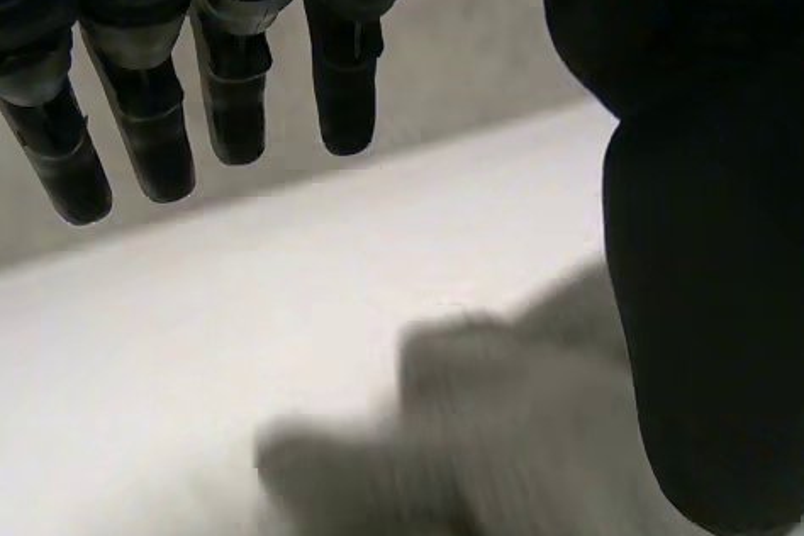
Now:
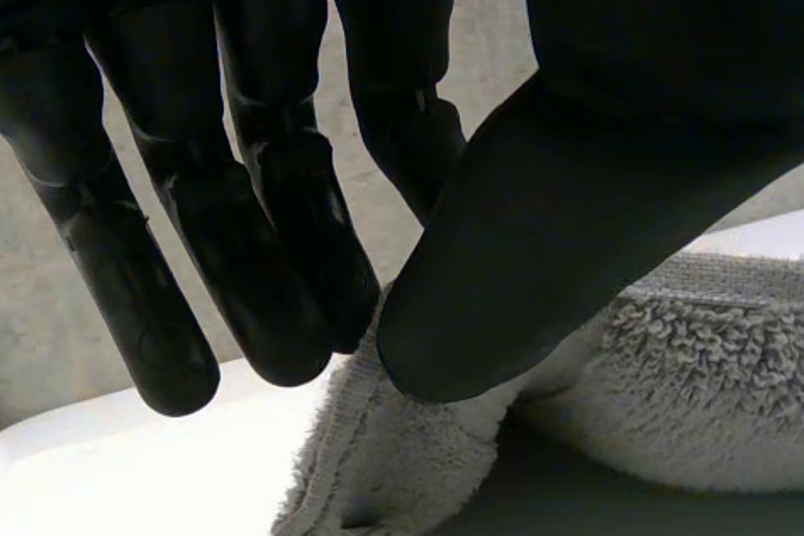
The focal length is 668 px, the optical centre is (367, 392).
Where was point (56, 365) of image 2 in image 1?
out of view
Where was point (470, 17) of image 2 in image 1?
out of view
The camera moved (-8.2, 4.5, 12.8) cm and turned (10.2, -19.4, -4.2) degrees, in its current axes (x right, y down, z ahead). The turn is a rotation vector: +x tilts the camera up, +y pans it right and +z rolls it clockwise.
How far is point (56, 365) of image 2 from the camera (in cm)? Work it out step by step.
Match in image 1: out of view, so can't triangulate
Estimated depth: about 64.9 cm
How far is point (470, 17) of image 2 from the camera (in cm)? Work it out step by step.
Match in image 1: out of view, so can't triangulate
Estimated depth: about 61.9 cm
